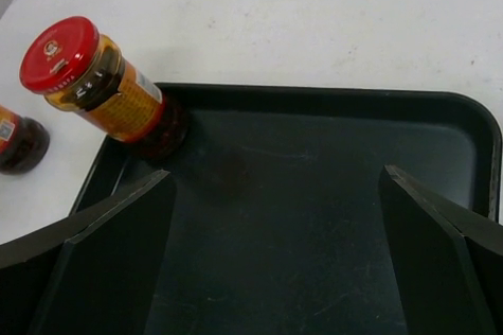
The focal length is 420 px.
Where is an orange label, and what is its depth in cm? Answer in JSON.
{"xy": [131, 111], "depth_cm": 33.6}
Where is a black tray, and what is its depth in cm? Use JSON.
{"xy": [277, 283], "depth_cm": 29.8}
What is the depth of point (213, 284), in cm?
31.5
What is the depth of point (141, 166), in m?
0.399
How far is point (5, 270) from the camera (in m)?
0.063
